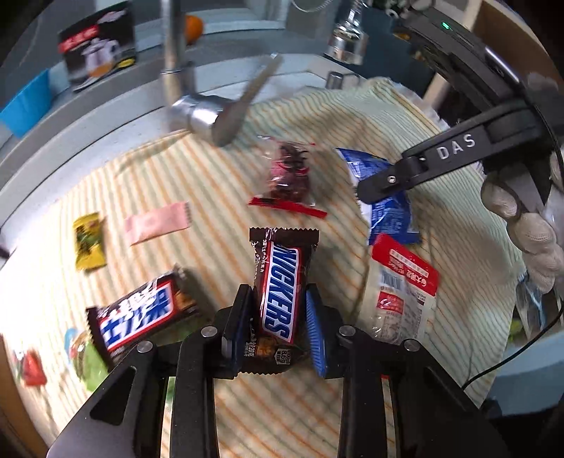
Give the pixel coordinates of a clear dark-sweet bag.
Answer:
[287, 176]

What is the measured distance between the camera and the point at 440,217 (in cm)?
18.7

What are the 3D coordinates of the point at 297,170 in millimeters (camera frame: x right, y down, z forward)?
(13, -44, 144)

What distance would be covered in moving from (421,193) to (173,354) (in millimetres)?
251

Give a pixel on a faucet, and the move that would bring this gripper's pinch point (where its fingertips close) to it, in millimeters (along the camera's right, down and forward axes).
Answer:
[197,109], offset (-69, -142, 24)

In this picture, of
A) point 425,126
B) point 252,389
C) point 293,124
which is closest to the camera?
point 252,389

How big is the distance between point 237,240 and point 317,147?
0.125 metres

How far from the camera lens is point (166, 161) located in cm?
16.8

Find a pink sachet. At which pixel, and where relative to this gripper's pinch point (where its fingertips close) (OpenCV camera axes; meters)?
[159, 223], offset (-0.085, -0.042, 0.008)

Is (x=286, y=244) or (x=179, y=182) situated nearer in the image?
(x=286, y=244)

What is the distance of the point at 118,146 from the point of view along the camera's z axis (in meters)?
0.219

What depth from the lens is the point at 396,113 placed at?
0.849 feet

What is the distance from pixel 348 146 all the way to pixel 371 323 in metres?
0.174

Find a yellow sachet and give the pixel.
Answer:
[90, 243]

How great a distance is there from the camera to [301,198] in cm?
15.4

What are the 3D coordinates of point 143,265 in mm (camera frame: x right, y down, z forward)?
(-90, 21, 124)

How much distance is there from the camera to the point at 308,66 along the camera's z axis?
37.7 cm

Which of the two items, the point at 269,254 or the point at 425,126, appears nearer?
the point at 269,254

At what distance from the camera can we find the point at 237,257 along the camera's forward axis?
137 mm

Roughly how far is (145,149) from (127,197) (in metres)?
0.056

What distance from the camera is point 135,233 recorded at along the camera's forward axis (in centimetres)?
13.2
